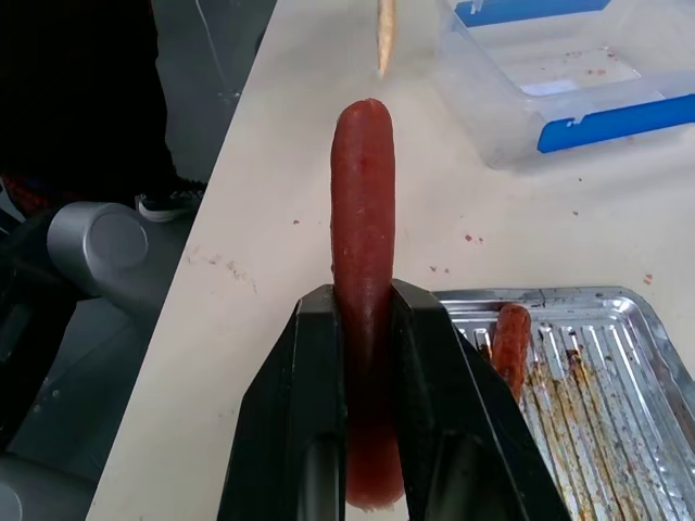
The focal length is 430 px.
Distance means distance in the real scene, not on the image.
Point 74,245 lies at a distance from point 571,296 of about 0.38 m.
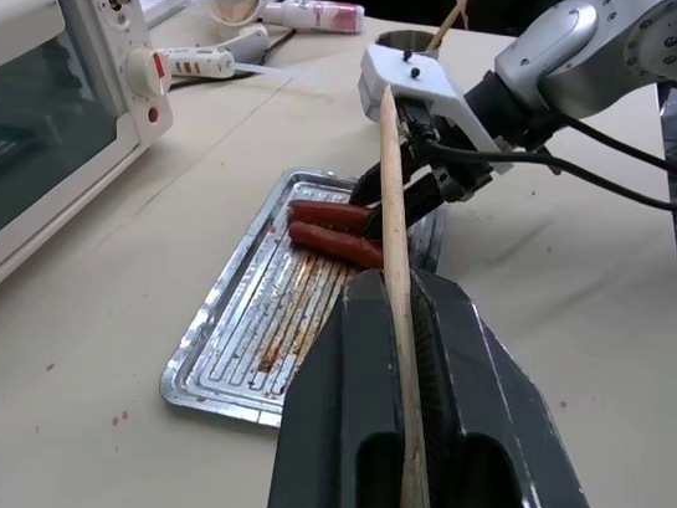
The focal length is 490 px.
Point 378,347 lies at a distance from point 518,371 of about 0.02 m.
